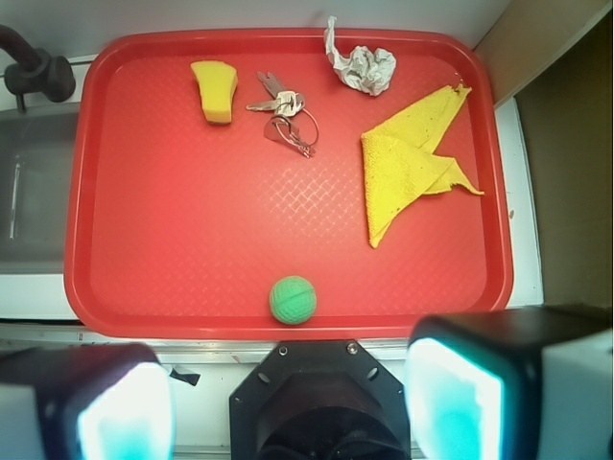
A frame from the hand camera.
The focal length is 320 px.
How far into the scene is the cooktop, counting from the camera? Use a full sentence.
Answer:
I can't tell, because I don't see any cooktop.
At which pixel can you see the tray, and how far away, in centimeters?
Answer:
(174, 241), 30.2 centimeters
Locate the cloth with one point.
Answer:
(408, 163)
